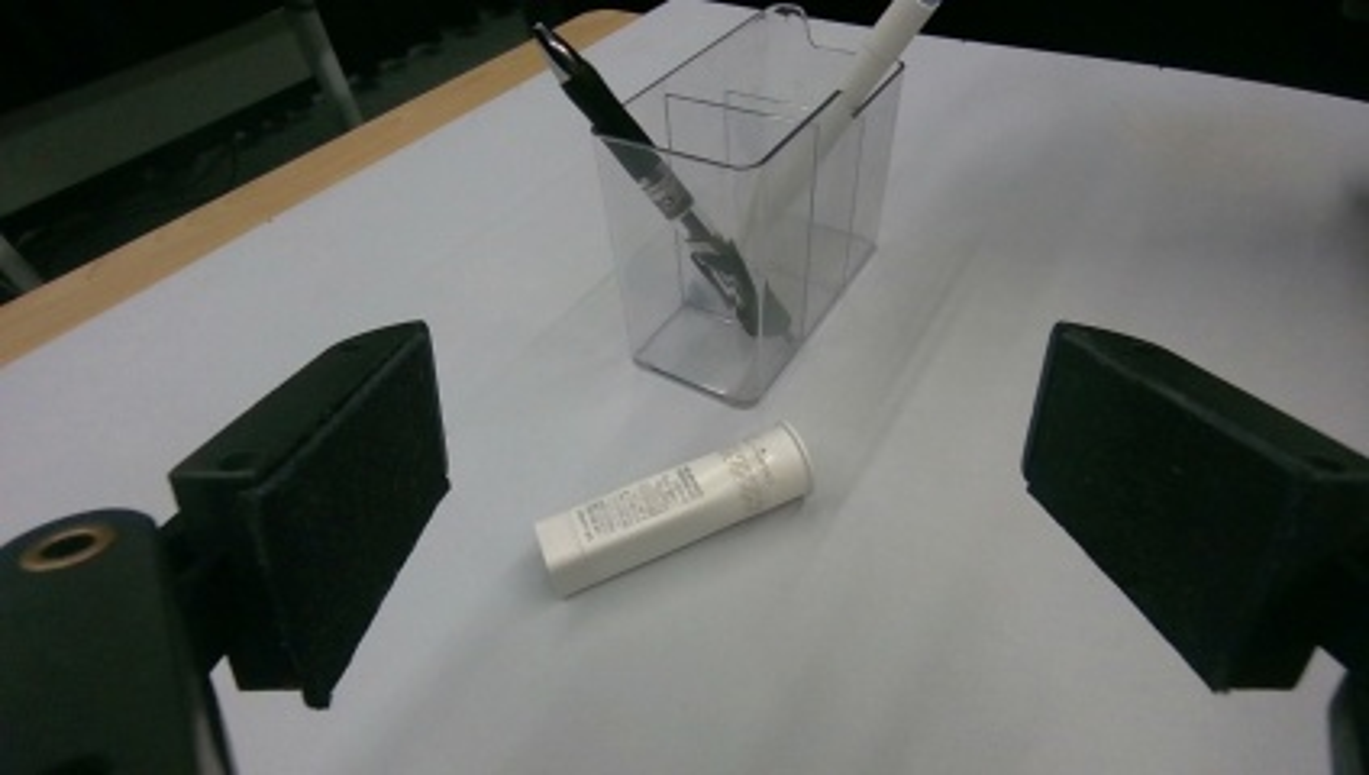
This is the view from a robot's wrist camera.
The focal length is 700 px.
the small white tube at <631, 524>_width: 23 mm.
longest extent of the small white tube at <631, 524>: 87 mm.
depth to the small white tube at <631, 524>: 215 mm.
